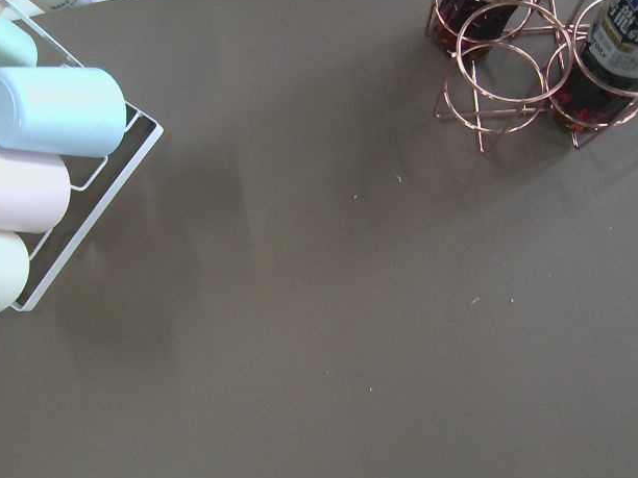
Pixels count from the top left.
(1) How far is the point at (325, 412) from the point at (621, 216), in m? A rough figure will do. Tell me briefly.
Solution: The point at (621, 216) lies at a distance from the point at (325, 412) of about 0.33 m.
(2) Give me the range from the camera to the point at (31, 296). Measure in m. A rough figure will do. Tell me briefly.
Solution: Looking through the camera, the point at (31, 296) is about 0.46 m away.
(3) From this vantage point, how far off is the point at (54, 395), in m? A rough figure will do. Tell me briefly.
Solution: The distance between the lens and the point at (54, 395) is 0.46 m.
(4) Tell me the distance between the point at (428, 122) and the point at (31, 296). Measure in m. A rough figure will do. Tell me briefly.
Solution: The point at (31, 296) lies at a distance from the point at (428, 122) of about 0.42 m.
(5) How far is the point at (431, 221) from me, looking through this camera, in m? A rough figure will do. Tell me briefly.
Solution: The camera sees the point at (431, 221) at a depth of 0.46 m.
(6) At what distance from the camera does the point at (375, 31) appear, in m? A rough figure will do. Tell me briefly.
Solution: Along the camera's viewing axis, the point at (375, 31) is 0.50 m out.
